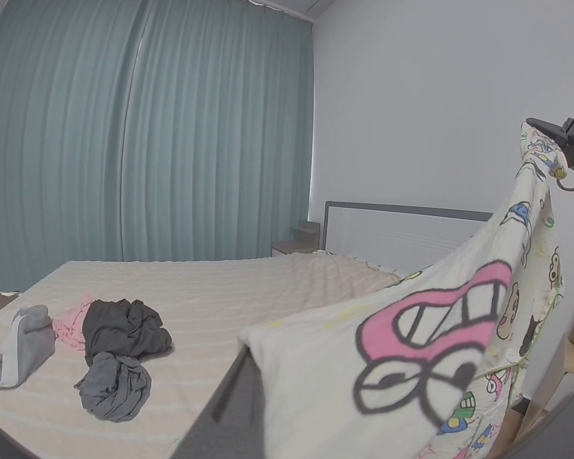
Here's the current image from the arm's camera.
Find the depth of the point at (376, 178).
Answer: 4.7 ft
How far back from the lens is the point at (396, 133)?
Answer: 4.1 ft
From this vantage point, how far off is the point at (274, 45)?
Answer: 5.8 ft
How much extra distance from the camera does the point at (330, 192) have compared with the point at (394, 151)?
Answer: 1.9 ft
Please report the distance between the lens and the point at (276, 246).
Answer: 6.7 ft
